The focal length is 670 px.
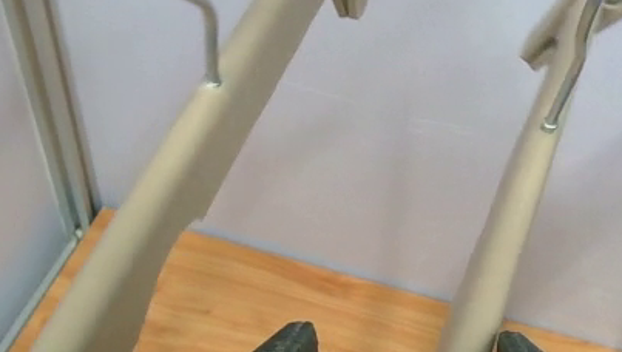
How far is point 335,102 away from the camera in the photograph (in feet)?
1.937

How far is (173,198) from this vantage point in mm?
167

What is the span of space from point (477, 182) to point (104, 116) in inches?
14.39

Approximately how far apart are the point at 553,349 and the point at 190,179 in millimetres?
628

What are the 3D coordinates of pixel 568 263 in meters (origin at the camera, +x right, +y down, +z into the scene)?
(0.257, 0.086, 0.634)

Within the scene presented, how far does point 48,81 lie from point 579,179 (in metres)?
0.480

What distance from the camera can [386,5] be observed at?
0.516 m

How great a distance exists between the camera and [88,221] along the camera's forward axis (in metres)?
0.765

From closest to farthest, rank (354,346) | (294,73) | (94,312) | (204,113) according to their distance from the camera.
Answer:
(94,312) < (204,113) < (294,73) < (354,346)

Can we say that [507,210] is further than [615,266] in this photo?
No

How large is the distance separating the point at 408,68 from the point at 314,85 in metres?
0.086

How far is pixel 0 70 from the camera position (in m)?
0.601

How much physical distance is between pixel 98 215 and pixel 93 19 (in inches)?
9.49

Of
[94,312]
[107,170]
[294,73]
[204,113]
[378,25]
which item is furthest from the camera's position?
[107,170]

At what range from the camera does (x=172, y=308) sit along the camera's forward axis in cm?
69.1

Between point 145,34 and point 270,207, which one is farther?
point 270,207

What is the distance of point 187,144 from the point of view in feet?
0.564

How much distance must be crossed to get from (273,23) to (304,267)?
22.33 inches

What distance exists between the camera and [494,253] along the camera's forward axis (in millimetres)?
166

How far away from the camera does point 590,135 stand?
0.533 metres

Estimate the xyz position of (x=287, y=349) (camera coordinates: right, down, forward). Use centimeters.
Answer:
(-0.4, 3.3, 12.7)

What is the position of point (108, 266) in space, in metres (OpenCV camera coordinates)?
(-0.044, 0.021, 0.154)

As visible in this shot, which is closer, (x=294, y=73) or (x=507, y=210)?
(x=507, y=210)
